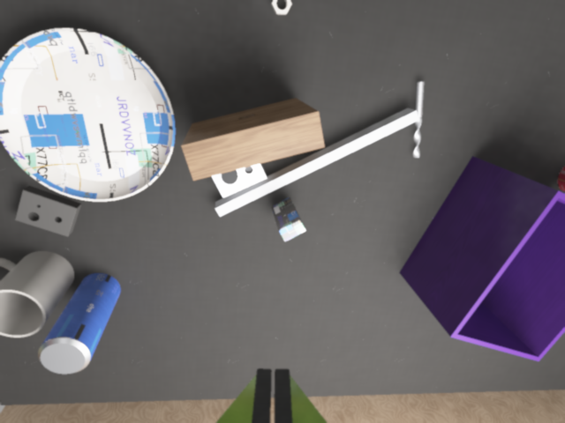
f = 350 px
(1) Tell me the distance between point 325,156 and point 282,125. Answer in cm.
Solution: 13.2
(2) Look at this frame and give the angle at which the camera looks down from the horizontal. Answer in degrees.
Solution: 65
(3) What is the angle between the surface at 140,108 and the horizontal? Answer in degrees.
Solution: 0
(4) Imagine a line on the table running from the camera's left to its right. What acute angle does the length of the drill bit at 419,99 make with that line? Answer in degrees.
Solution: 84
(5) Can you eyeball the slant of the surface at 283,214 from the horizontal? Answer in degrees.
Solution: 90
